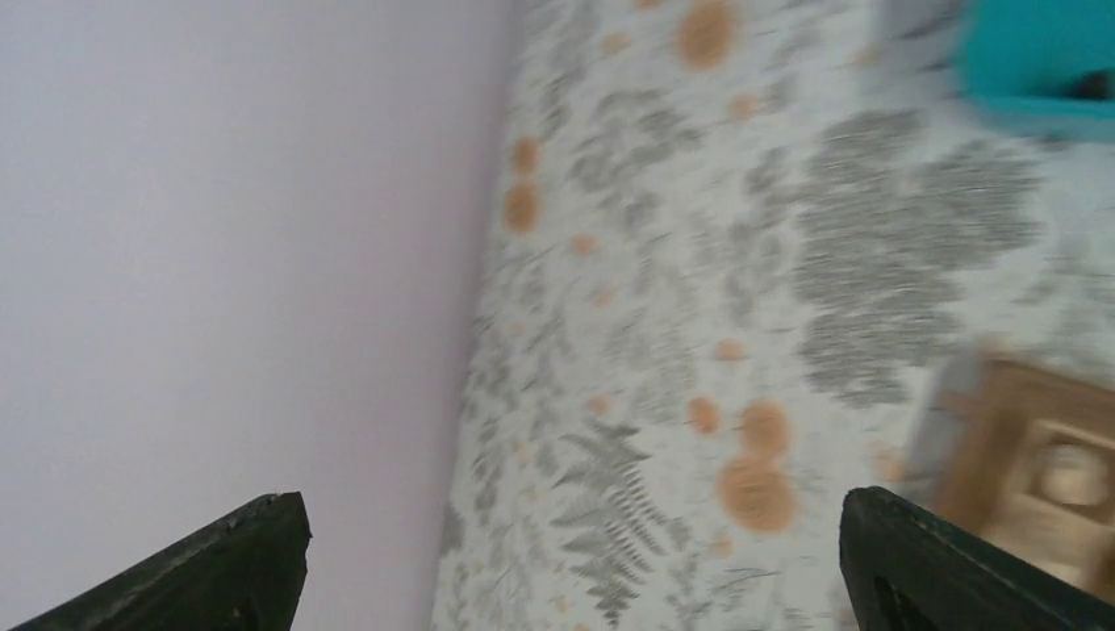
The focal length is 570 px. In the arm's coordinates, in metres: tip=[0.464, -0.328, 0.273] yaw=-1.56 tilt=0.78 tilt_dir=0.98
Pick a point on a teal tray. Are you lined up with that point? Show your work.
Teal tray: pixel (1039, 42)
Going straight down, the gripper lands at: (891, 364)
Gap right in the picture: about 0.058 m
Gap up in the picture: about 0.144 m
Picture right, in the arm's axes = (cos(yaw), sin(yaw)) = (cos(-1.56), sin(-1.56)) = (0.011, -1.000)
Picture up, in the arm's axes = (-sin(yaw), cos(yaw)) = (1.000, 0.011)
Move = gap right * picture right + gap up * picture up = 0.058 * (0.011, -1.000) + 0.144 * (1.000, 0.011) = (0.145, -0.056) m
Target = tip + move = (0.464, -0.328) + (0.145, -0.056) = (0.609, -0.384) m
Distance to move = sqrt(0.145^2 + (-0.056)^2) = 0.155 m
Lined up (within 0.02 m)? 0.155 >= 0.02, so no
